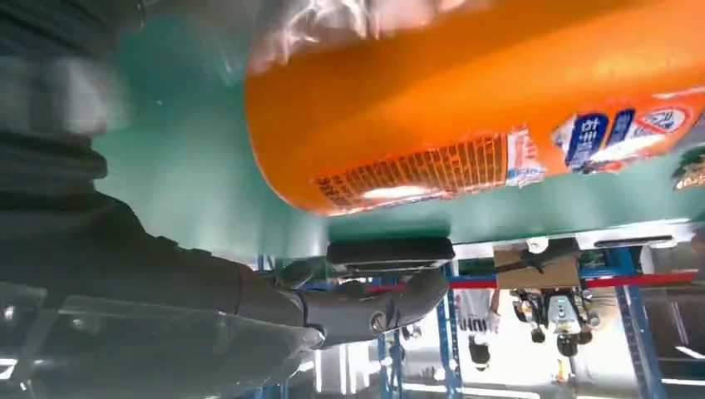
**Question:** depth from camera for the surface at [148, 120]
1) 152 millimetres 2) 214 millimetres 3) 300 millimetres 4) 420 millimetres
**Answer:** 2

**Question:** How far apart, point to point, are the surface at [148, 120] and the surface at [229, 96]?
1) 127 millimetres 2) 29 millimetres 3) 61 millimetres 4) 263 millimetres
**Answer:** 3

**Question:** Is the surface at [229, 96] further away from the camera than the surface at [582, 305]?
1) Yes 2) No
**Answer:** 2

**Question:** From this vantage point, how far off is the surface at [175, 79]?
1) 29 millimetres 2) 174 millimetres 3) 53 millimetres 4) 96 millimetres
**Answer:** 2

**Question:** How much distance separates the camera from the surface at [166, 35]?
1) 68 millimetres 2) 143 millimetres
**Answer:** 2

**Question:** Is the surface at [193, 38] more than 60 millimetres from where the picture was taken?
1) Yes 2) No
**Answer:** 1

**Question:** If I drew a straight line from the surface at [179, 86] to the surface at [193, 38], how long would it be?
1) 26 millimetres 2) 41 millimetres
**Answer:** 2

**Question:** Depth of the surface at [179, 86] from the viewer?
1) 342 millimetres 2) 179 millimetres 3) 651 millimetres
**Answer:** 2

